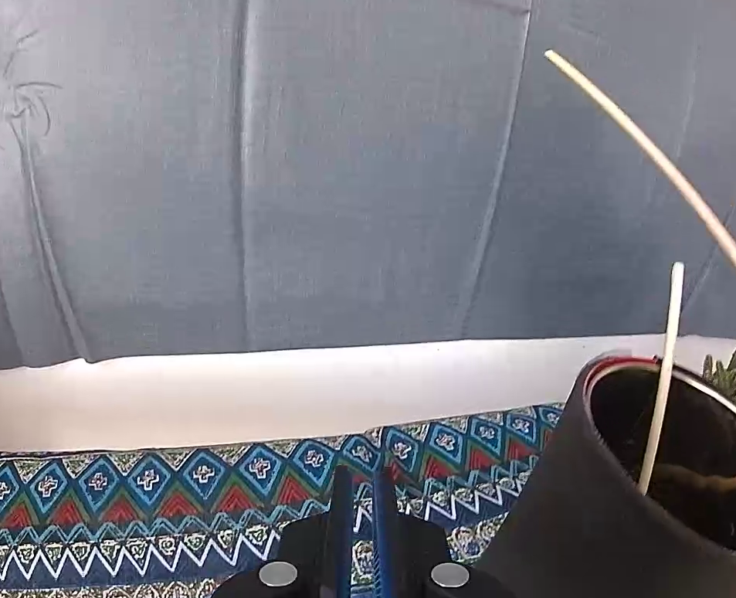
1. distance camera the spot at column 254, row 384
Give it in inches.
16.0 in
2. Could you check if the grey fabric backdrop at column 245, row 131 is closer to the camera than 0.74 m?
yes
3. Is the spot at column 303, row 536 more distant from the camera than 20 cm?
no
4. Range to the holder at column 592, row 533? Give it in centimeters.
11.5 cm
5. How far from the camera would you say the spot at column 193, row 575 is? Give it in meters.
0.216 m
